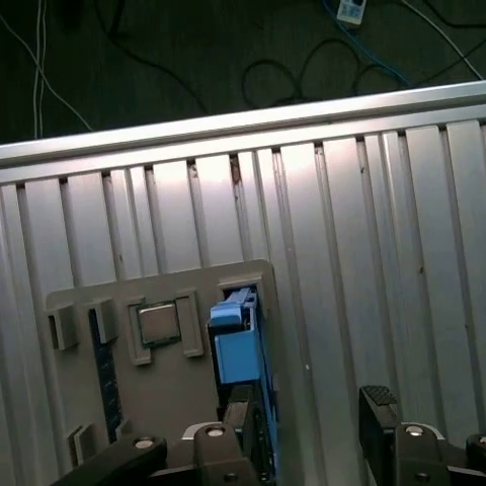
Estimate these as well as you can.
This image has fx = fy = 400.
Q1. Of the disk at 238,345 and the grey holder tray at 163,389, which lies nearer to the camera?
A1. Weighing the disk at 238,345 against the grey holder tray at 163,389 for camera distance, the nearer is the disk.

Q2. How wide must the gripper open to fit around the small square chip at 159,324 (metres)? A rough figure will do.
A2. From the image, the width of the small square chip at 159,324 is estimated at 0.03 m.

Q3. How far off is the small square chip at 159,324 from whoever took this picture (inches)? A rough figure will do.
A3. Measured from the camera, the small square chip at 159,324 is 14 in away.

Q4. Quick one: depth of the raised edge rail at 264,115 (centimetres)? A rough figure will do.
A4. Looking through the camera, the raised edge rail at 264,115 is about 37 cm away.

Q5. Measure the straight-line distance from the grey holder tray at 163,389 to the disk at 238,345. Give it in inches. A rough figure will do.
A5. The 3D distance between the grey holder tray at 163,389 and the disk at 238,345 comes to 7 in.

